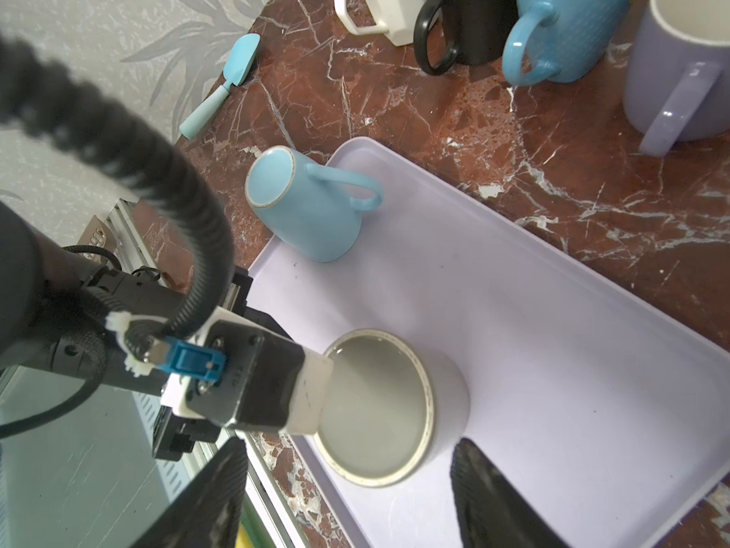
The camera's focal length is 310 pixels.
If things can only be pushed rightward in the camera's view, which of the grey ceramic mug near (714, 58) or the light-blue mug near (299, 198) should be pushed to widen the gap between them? the grey ceramic mug
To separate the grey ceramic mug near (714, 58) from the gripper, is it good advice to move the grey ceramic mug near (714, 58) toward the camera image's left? no
